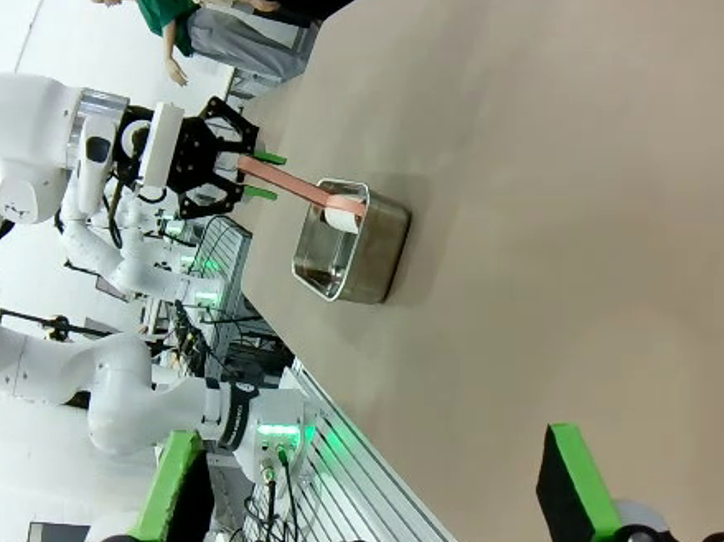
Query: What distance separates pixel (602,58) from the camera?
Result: 40.6 cm
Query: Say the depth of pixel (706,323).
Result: 28.4 cm
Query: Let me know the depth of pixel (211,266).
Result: 250.3 cm
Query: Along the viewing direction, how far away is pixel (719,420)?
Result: 26.1 cm
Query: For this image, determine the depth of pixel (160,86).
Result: 387.3 cm
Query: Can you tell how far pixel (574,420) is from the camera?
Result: 35.2 cm
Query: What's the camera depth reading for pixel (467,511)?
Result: 42.1 cm
